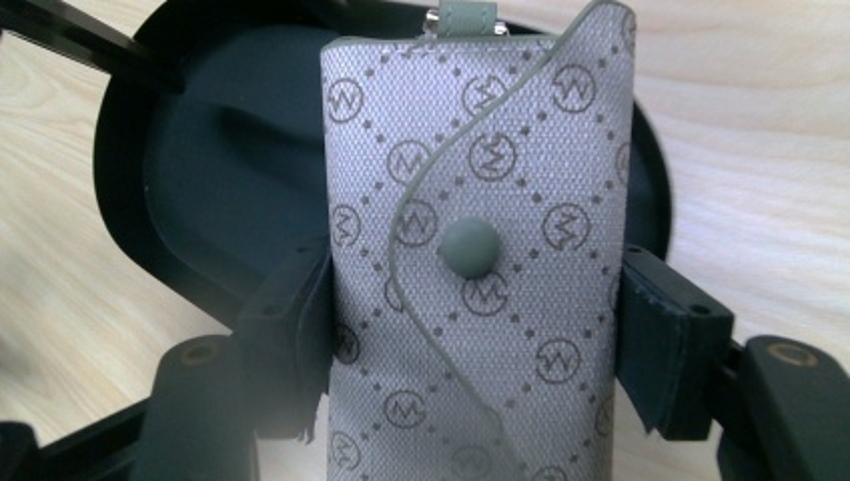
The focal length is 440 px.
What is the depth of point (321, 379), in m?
0.08
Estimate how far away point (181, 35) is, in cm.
24.6
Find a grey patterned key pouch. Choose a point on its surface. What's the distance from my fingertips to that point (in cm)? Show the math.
Where the fingertips would meet: pixel (458, 265), depth ≈ 11.2 cm
Grey patterned key pouch: pixel (480, 123), depth ≈ 7.4 cm
Ahead = object depth - fingertip depth = 7.4 - 11.2 = -3.8 cm
Right of the fingertips ≈ 0.1 cm
Down from the fingertips ≈ -2.6 cm
Straight-line distance = √(ahead² + right² + down²) = √((-3.8)² + 0.1² + (-2.6)²) = 4.6 cm
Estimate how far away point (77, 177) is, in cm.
29.8
